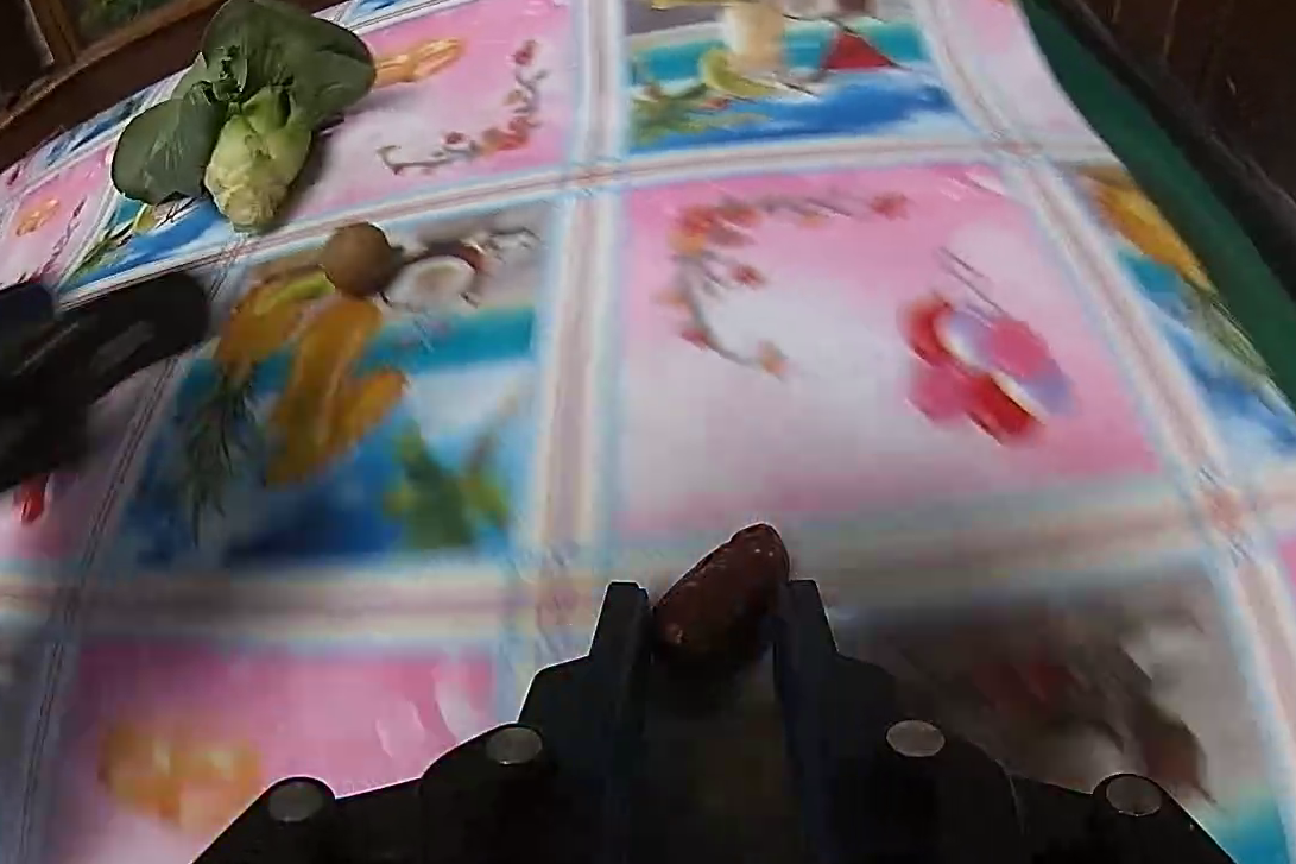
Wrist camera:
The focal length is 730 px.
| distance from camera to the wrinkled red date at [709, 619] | 12 cm |
